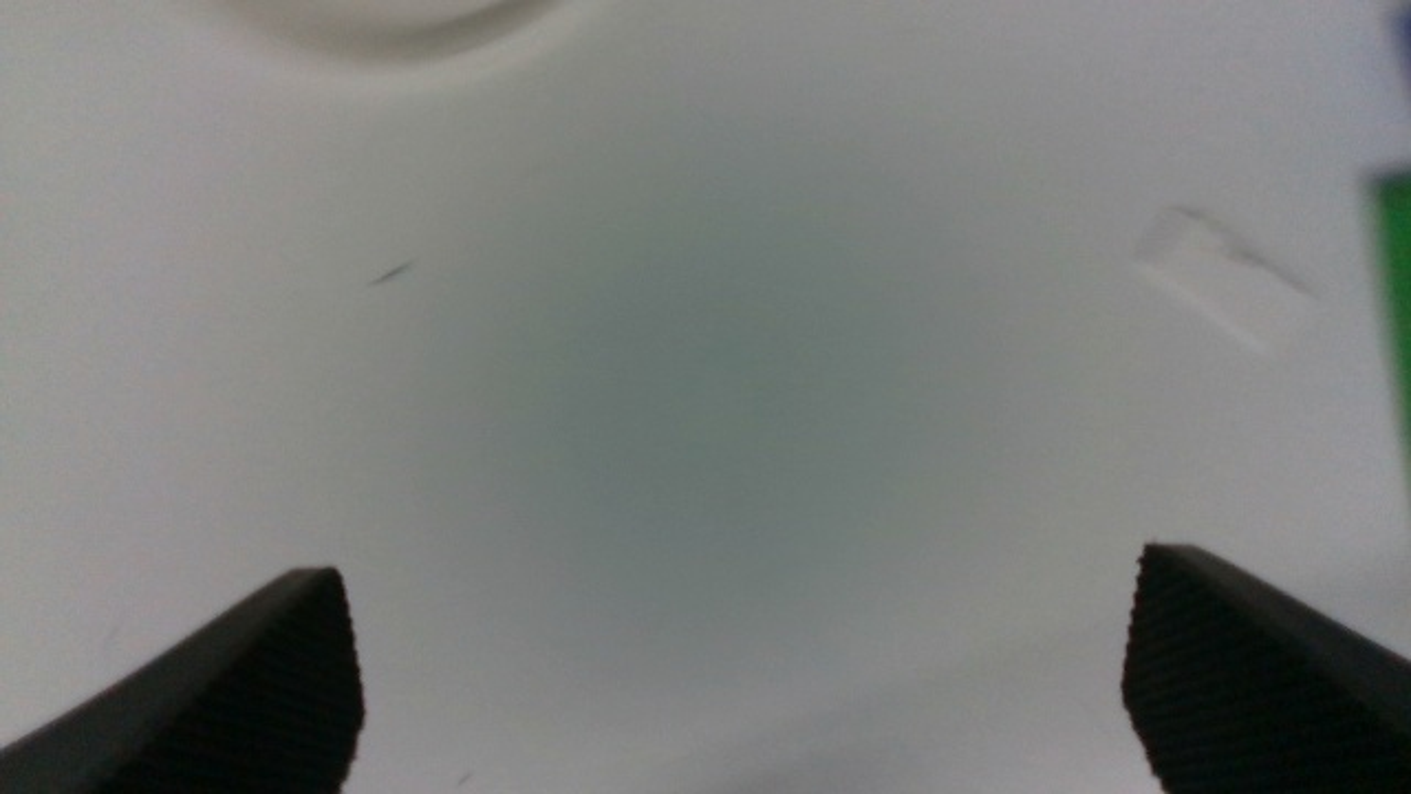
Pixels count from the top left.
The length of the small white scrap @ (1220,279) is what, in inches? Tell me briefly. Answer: The longest measurement of the small white scrap @ (1220,279) is around 2.2in.
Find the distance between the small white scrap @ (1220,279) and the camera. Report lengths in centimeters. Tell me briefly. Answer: The depth of the small white scrap @ (1220,279) is 31.5cm.
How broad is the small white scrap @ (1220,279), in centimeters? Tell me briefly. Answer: From the image, the width of the small white scrap @ (1220,279) is estimated at 2.6cm.
